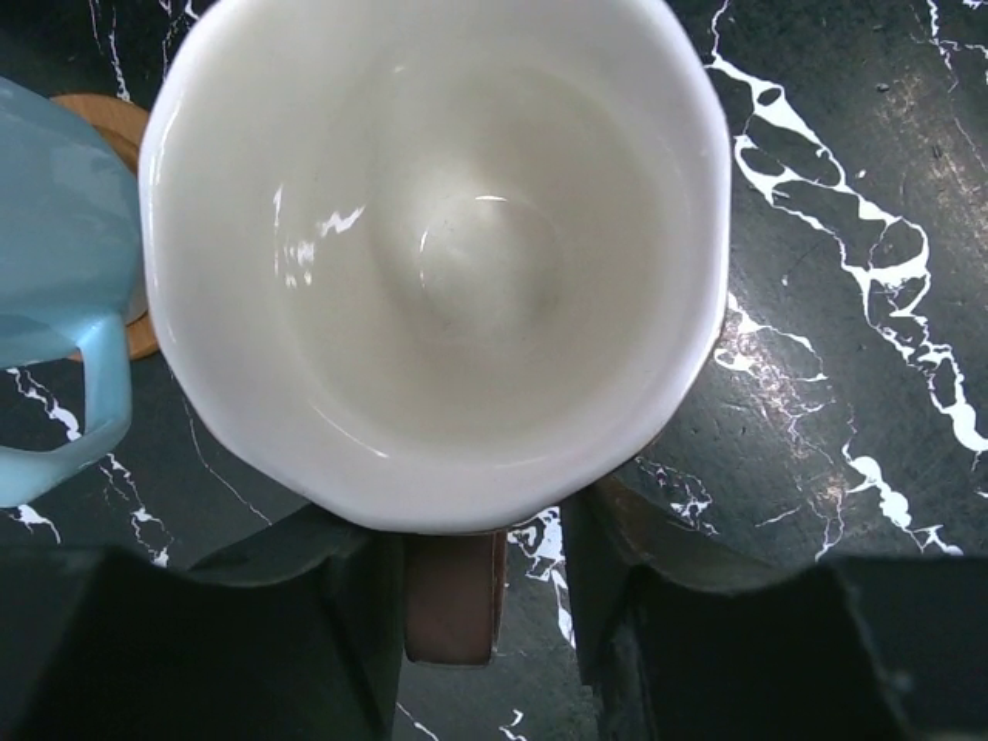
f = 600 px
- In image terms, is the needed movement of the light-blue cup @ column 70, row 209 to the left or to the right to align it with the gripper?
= right
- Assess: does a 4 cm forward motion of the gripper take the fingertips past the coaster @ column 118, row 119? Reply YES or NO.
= NO
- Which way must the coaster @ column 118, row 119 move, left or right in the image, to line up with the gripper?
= right
